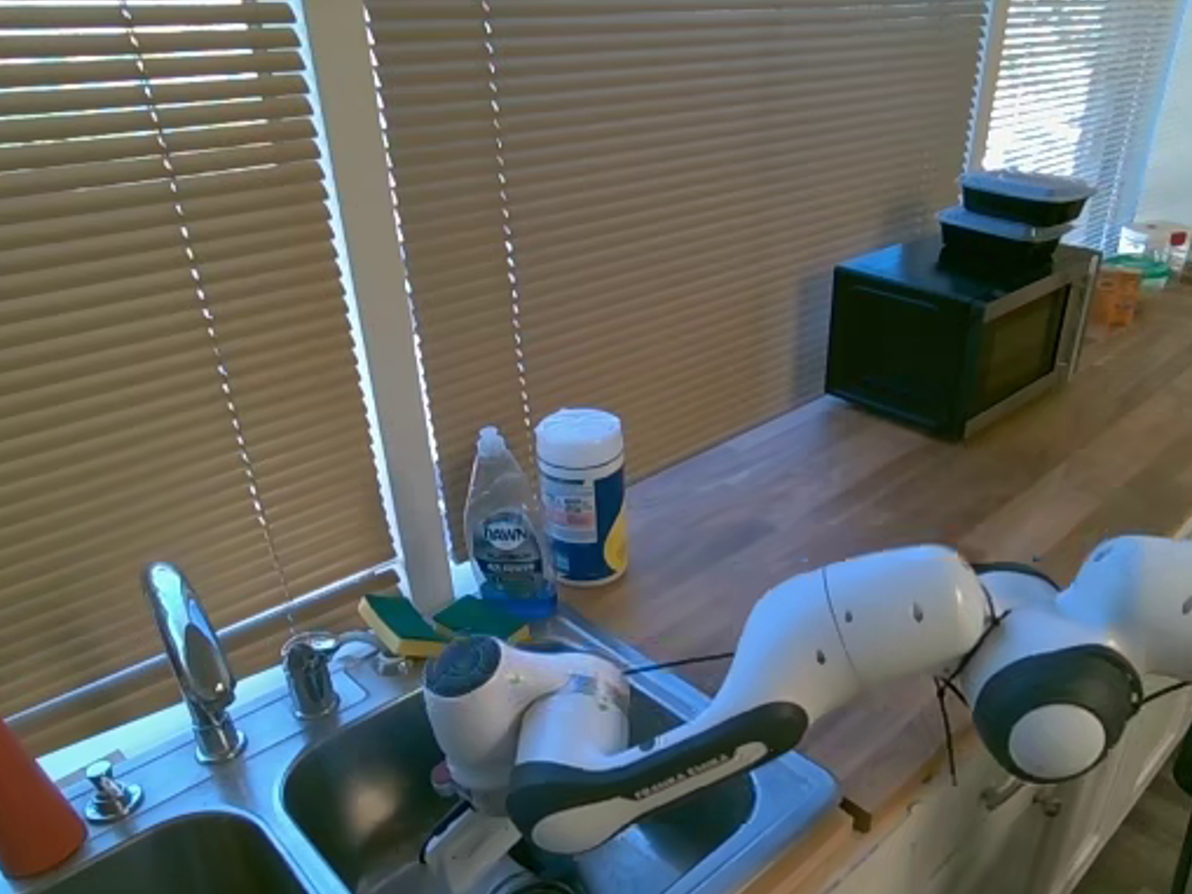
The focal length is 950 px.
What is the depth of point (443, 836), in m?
0.89
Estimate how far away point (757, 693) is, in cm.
73.1
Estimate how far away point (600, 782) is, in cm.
74.5
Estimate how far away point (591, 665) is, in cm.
84.2
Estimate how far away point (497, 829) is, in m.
0.93
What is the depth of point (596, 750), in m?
0.78
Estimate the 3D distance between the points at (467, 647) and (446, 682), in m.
0.04
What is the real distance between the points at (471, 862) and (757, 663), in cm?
38.1
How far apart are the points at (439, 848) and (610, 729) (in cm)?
22.0
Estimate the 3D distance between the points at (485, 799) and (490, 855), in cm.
9.3
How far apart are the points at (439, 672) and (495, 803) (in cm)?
15.6
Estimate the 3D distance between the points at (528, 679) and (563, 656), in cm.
4.4
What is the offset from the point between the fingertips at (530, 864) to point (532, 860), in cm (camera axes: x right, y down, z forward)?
0.6, -1.3, -2.2
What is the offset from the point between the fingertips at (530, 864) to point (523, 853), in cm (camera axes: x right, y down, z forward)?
-0.2, -2.8, -4.3
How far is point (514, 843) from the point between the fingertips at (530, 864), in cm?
7.9
